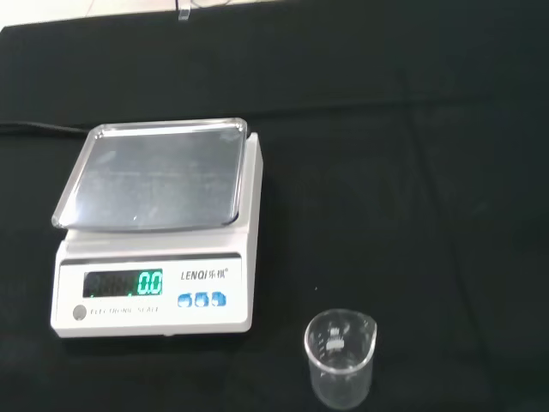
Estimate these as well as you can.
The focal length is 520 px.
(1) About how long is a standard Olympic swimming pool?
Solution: 50 metres
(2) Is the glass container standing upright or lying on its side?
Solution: Standing upright
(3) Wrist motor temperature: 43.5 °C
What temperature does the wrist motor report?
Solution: 43.5 °C
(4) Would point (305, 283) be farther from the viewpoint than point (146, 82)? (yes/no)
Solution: no
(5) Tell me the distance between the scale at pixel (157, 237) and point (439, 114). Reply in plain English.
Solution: The distance separating the scale at pixel (157, 237) and point (439, 114) is roughly 39.6 centimeters.
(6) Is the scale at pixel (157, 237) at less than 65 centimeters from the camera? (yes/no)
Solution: yes
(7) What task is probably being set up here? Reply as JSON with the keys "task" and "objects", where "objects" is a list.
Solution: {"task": "weighing a glass container", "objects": ["electronic scale", "glass beaker"]}
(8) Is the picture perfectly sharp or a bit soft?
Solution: A bit soft
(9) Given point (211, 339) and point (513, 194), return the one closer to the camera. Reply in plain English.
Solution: Of point (211, 339) and point (513, 194), the camera is closer to point (211, 339).
